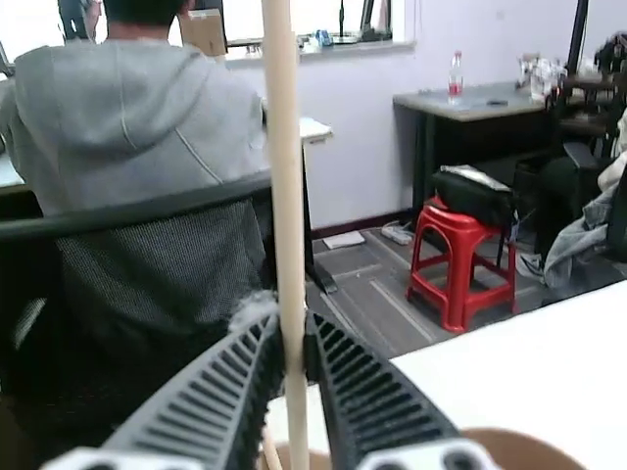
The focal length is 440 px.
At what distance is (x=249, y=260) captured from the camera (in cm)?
68.6

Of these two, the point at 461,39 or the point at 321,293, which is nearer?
the point at 321,293

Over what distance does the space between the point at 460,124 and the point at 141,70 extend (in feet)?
6.312

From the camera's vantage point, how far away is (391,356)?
5.056ft

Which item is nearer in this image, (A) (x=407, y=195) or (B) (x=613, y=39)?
(B) (x=613, y=39)

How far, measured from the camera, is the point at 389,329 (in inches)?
66.22

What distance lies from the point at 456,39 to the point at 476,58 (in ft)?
0.552

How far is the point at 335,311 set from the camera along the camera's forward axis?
180.8 centimetres

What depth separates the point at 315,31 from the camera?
224.6 centimetres

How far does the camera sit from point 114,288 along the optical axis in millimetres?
622

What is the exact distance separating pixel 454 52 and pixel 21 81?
7.149 ft

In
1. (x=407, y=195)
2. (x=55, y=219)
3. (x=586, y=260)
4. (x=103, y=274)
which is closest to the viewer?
(x=55, y=219)

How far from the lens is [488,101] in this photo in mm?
2031

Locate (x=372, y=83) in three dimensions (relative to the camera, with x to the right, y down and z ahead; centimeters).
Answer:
(29.6, -77.2, 225.1)

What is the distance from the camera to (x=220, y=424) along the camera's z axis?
0.281ft

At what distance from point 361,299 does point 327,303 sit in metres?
0.147

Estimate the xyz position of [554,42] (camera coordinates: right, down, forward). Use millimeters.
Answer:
(1355, -1094, 2509)

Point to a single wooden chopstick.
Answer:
[278, 147]
